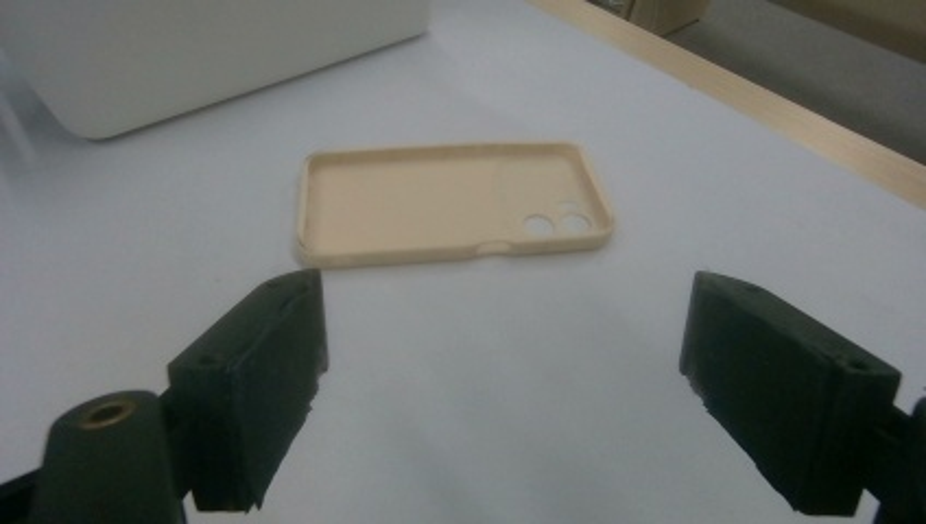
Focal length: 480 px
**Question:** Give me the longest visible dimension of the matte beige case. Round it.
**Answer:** The overall length of the matte beige case works out to 7 inches.

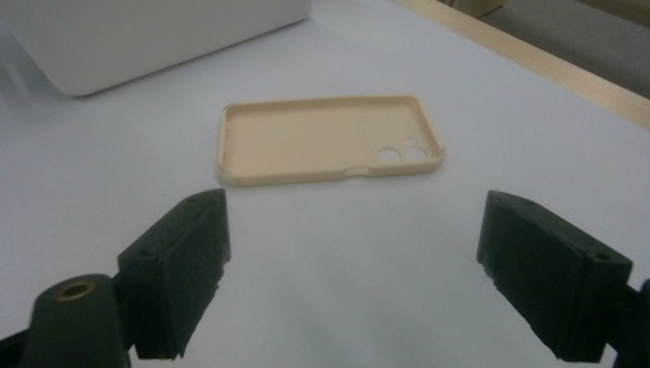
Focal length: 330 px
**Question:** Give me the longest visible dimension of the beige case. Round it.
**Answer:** The overall length of the beige case works out to 7 inches.

